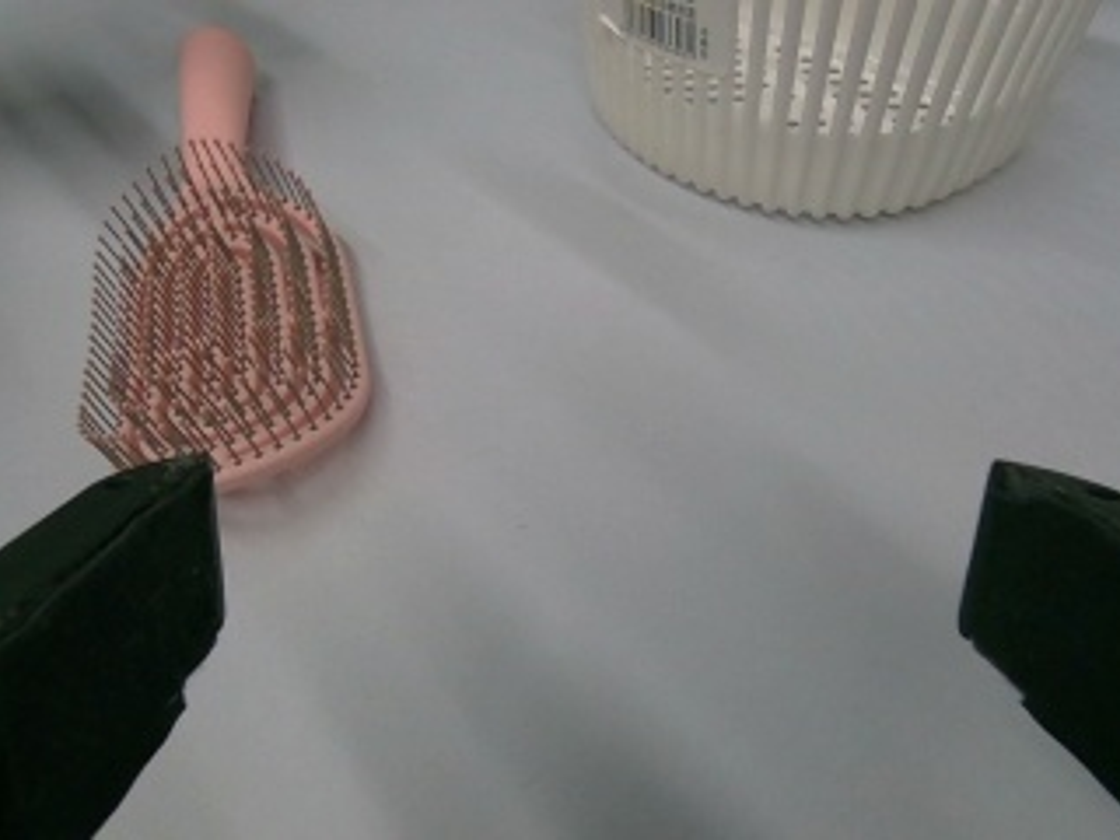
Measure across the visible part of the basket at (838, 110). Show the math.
Real span: about 12.8 cm
Edges: (596, 108), (1041, 108)
Apparent span = 1041 - 596 = 445 px
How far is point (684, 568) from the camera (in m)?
0.167
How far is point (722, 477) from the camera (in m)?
0.179
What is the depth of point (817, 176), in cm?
21.3
